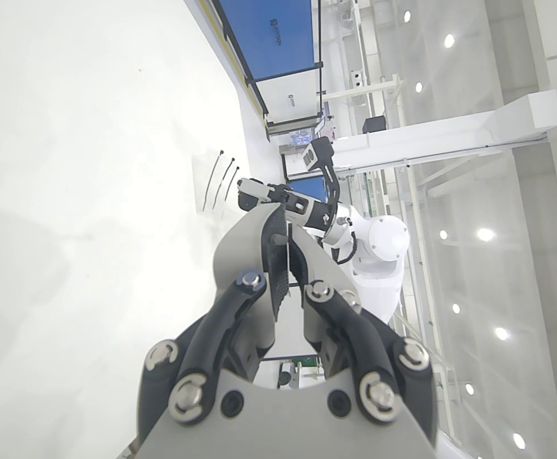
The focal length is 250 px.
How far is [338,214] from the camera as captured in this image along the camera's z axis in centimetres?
37.3

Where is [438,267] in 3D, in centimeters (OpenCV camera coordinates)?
(262.5, 59.1, 409.7)

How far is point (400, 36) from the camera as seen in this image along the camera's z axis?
144.54 inches

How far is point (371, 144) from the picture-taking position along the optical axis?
3.136 m

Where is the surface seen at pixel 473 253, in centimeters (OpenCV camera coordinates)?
(273.0, 30.6, 346.4)

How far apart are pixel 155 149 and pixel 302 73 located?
231.4 cm

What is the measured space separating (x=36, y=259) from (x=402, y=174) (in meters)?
4.702

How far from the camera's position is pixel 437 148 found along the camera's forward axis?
2917mm

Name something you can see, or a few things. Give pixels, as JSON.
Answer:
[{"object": "thin black zip tie", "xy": [229, 184]}]

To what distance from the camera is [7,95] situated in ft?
0.487

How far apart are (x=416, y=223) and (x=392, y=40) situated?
302.0 centimetres

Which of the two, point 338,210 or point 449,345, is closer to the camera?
point 338,210

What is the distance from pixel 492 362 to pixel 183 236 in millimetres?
4617

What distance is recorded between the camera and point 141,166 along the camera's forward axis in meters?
0.265

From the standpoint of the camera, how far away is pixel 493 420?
3490 mm

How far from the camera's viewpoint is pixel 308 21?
5.377ft

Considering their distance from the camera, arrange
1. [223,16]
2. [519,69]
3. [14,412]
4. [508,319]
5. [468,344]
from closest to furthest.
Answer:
[14,412] → [223,16] → [519,69] → [508,319] → [468,344]

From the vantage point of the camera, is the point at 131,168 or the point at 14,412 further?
the point at 131,168
